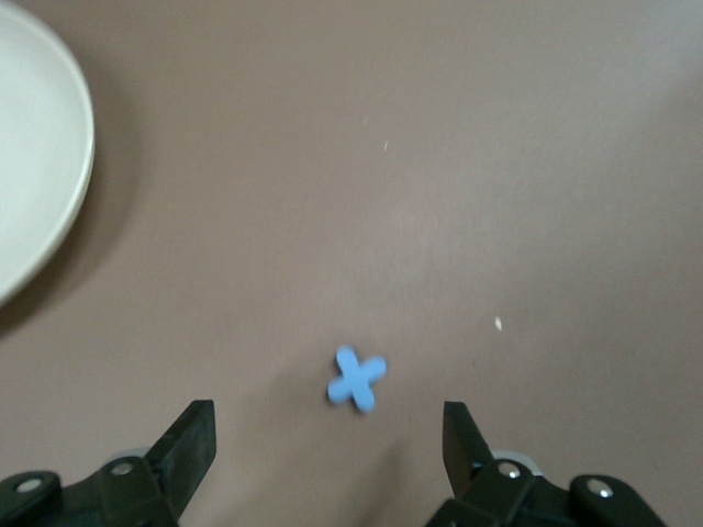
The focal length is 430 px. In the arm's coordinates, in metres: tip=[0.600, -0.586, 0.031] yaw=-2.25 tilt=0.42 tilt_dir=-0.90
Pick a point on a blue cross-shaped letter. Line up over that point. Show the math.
Blue cross-shaped letter: pixel (356, 379)
Where the gripper would land: (326, 426)
Error right in the image ≈ 0.014 m
Error up in the image ≈ 0.021 m
Image right, in the arm's axes = (cos(yaw), sin(yaw)) = (cos(-2.25), sin(-2.25)) = (-0.628, -0.778)
Image up, in the arm's axes = (-sin(yaw), cos(yaw)) = (0.778, -0.628)
Move = error right × image right + error up × image up = 0.014 × (-0.628, -0.778) + 0.021 × (0.778, -0.628) = (0.008, -0.024) m
Goal = tip + move = (0.600, -0.586) + (0.008, -0.024) = (0.608, -0.610) m
Length of the move = √(0.008² + (-0.024)²) = 0.025 m
Lined up before moving (within 0.02 m)? 0.025 ≥ 0.02, so no
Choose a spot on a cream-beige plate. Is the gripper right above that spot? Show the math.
Cream-beige plate: pixel (33, 166)
Where the gripper would land: (326, 426)
Error right in the image ≈ -0.150 m
Error up in the image ≈ 0.128 m
Image right, in the arm's axes = (cos(yaw), sin(yaw)) = (cos(-2.25), sin(-2.25)) = (-0.628, -0.778)
Image up, in the arm's axes = (-sin(yaw), cos(yaw)) = (0.778, -0.628)
Move = error right × image right + error up × image up = -0.150 × (-0.628, -0.778) + 0.128 × (0.778, -0.628) = (0.194, 0.036) m
Goal = tip + move = (0.600, -0.586) + (0.194, 0.036) = (0.794, -0.550) m
Length of the move = √(0.194² + 0.036²) = 0.197 m
Lined up (within 0.02 m)? 0.197 ≥ 0.02, so no
